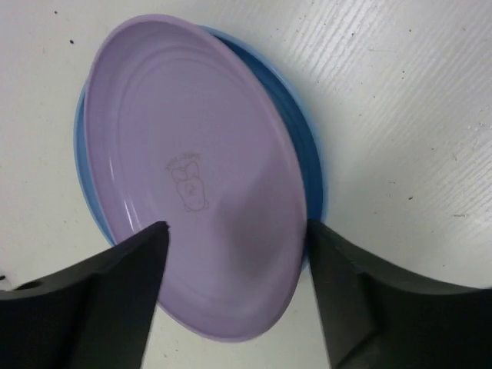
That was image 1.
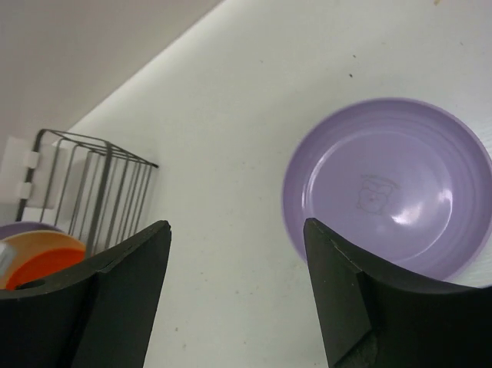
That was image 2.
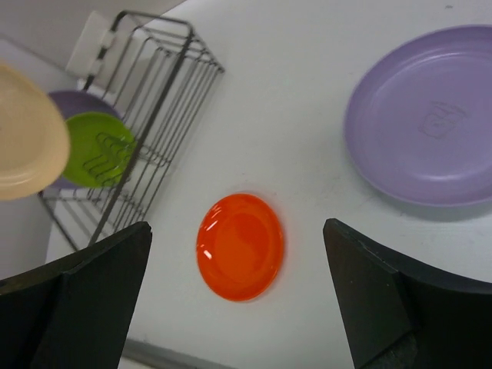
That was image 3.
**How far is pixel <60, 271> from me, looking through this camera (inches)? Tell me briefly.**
About 3.3 inches.

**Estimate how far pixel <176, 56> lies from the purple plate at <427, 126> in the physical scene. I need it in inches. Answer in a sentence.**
I get 19.2 inches.

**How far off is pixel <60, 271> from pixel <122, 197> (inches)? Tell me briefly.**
Straight line: 22.6 inches.

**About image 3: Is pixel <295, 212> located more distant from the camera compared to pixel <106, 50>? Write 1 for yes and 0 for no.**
0

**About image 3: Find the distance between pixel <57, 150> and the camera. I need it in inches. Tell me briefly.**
15.1 inches.

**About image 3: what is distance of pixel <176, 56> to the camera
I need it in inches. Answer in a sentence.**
I'd estimate 24.2 inches.

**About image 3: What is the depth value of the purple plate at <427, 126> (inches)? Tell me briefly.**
Somewhere near 13.0 inches.

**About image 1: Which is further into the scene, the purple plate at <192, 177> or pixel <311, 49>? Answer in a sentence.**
My answer is the purple plate at <192, 177>.

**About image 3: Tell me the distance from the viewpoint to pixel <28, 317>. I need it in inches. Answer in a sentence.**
It's roughly 2.6 inches from the lens.

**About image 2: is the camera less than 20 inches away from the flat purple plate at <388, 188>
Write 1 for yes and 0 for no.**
1

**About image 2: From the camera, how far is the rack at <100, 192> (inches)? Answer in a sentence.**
It's 16.7 inches away.

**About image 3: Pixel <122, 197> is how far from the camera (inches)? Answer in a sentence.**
It's roughly 24.5 inches from the lens.

